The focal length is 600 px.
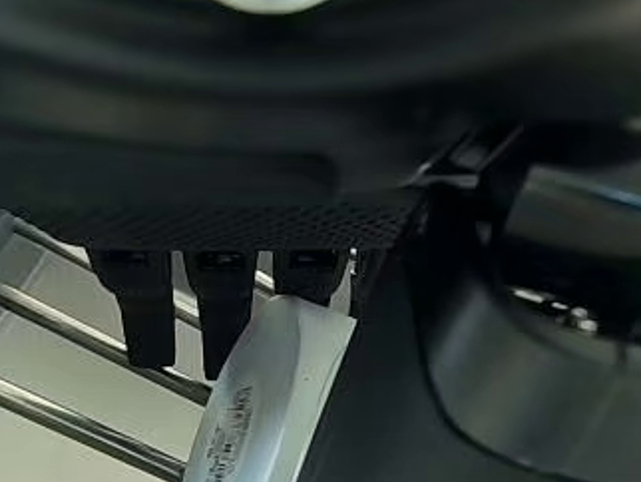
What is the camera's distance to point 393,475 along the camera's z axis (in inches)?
2.31

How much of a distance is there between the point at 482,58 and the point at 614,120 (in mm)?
14

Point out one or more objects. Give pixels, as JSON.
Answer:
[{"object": "cup", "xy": [269, 455]}]

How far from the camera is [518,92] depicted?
5.5 centimetres

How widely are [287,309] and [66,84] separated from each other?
0.235 ft

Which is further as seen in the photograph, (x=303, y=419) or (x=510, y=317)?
(x=303, y=419)

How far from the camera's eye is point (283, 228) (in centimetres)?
8.1

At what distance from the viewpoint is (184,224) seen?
3.21 inches

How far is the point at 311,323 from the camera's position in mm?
106

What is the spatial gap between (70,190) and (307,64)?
0.029 m

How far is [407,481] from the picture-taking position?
0.058 meters

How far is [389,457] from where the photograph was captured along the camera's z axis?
59 mm

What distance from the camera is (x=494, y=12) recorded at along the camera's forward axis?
50mm

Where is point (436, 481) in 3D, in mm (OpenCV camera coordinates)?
(11, 23, 57)

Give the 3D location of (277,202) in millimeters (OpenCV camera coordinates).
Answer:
(-5, -4, 68)

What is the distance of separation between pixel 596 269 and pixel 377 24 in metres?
0.029

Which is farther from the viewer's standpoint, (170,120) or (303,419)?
(303,419)
